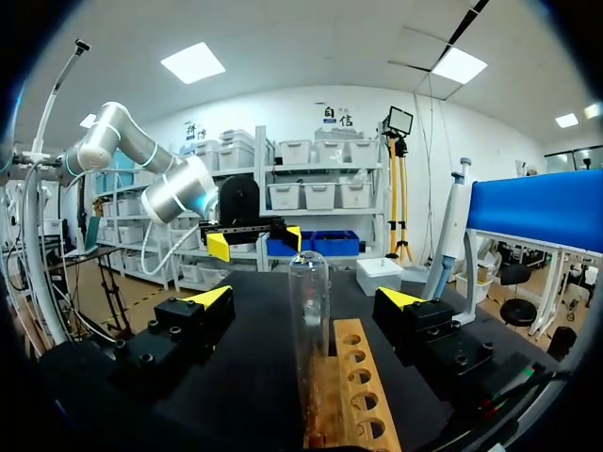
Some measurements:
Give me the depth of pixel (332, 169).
1.92 meters

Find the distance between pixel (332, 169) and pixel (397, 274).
1.59 meters

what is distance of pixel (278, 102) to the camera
2.28 meters

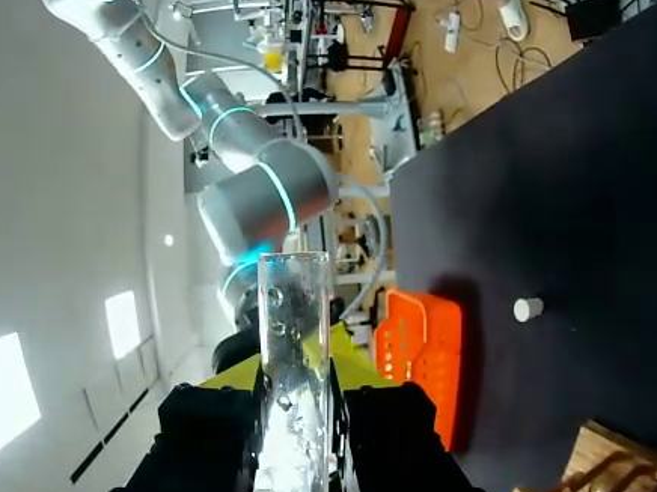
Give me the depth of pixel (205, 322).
4.92 meters

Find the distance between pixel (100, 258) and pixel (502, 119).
3.05 meters

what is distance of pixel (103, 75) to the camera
2.24 meters

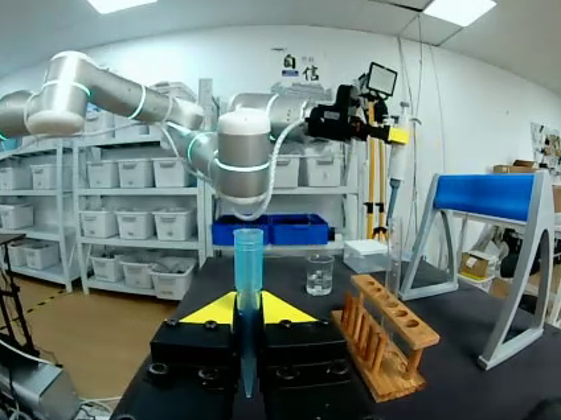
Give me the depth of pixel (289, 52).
2.45 meters

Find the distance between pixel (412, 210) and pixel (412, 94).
1.24 meters

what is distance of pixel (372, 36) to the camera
2.49 meters

